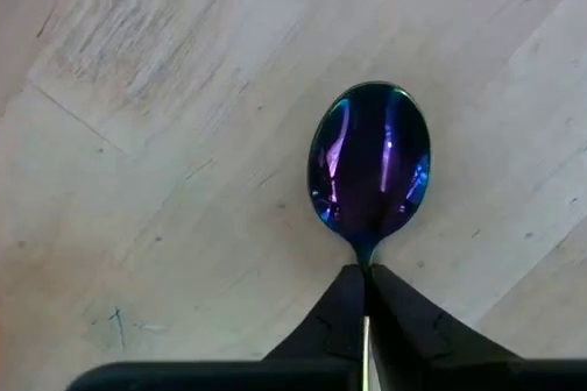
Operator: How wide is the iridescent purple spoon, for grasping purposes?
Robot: 3.2cm
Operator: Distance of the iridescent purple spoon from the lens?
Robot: 9.3cm
